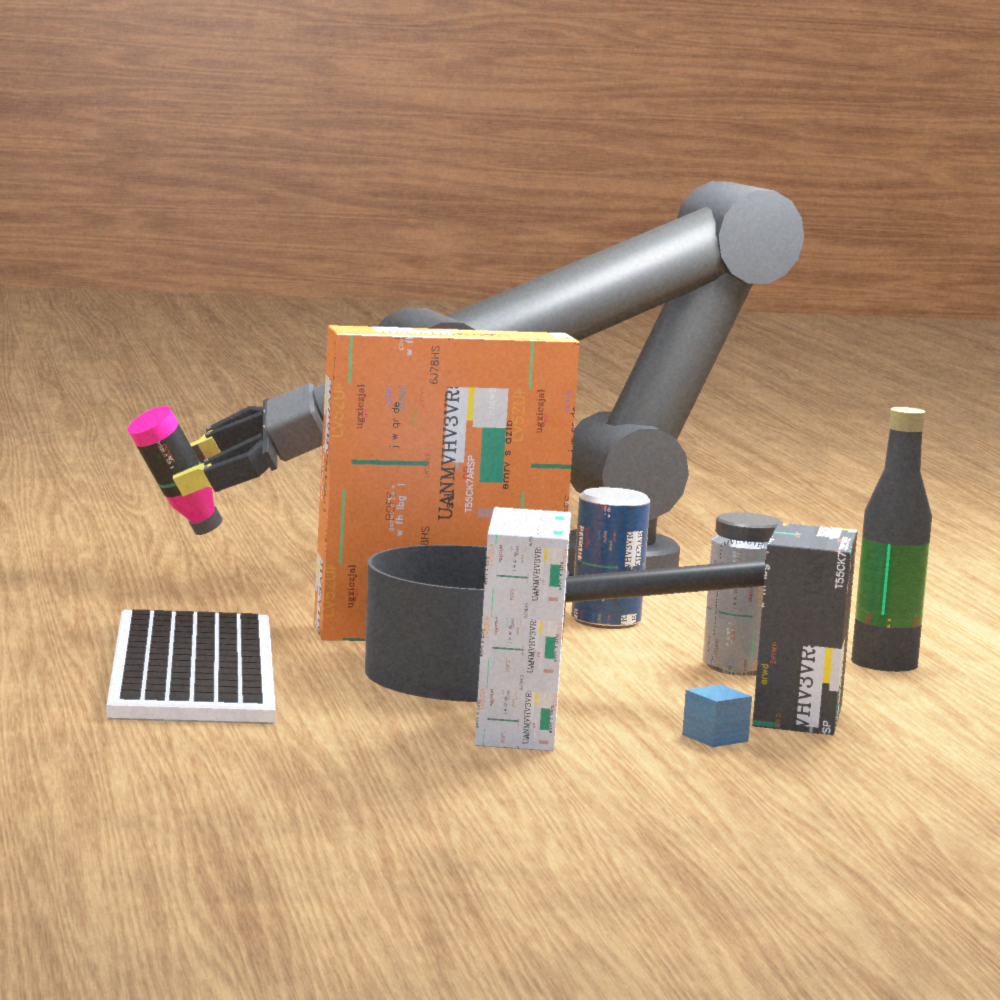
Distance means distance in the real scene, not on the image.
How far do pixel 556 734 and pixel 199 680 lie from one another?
0.948 ft

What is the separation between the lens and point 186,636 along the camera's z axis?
217.3 cm

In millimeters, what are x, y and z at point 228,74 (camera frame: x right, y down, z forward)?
(-496, -777, 4662)

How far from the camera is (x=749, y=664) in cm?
221.7

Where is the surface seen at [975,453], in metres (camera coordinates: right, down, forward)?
(0.647, -0.063, 3.472)

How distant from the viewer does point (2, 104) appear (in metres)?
4.584

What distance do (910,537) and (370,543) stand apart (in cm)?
47.6

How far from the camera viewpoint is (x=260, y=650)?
2.154m

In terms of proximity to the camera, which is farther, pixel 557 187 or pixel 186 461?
pixel 557 187

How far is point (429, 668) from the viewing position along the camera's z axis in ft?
6.844

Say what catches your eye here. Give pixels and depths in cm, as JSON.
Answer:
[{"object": "box", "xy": [804, 628], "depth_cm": 204.4}, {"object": "bottle", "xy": [170, 461], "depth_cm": 238.1}]

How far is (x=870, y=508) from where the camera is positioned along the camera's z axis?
2.263 meters

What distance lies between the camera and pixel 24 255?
4.646m

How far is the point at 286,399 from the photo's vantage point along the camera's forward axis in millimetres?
2400

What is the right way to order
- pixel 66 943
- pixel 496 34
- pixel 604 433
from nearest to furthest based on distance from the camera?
pixel 66 943 < pixel 604 433 < pixel 496 34

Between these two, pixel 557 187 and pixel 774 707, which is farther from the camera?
pixel 557 187

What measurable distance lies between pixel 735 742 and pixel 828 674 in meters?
0.098

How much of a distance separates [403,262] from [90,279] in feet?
1.917
